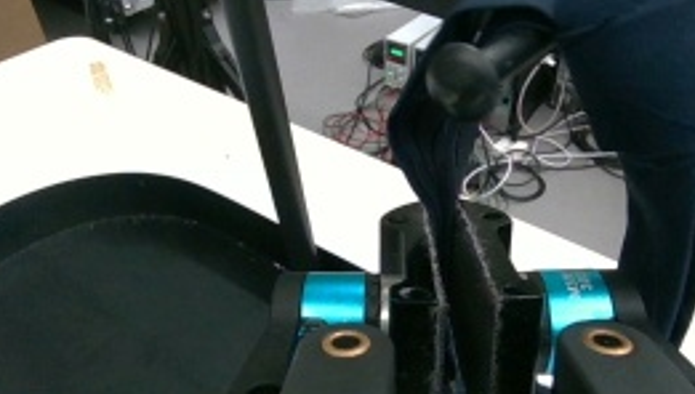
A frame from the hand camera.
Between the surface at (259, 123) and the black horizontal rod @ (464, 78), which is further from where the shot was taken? Of the black horizontal rod @ (464, 78) and the surface at (259, 123), the one with the larger depth is the surface at (259, 123).
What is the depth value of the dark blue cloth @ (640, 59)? In camera coordinates, the dark blue cloth @ (640, 59) has a depth of 6.9 centimeters.
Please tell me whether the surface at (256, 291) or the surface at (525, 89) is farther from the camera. Measured from the camera, the farther of the surface at (256, 291) and the surface at (525, 89) is the surface at (525, 89).
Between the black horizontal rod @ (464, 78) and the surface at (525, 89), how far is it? The surface at (525, 89) and the black horizontal rod @ (464, 78) sit about 147.3 centimeters from each other.
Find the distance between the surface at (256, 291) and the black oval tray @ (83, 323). Measured in 3D, the distance from the surface at (256, 291) to the black oval tray @ (83, 323) is 7.8 centimeters.
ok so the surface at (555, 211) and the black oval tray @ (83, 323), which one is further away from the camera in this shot Of the surface at (555, 211) and the black oval tray @ (83, 323), the more distant from the viewpoint is the surface at (555, 211).
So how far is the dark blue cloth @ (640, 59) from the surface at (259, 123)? The dark blue cloth @ (640, 59) and the surface at (259, 123) are 13.4 centimeters apart.
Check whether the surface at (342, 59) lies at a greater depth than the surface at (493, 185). Yes.
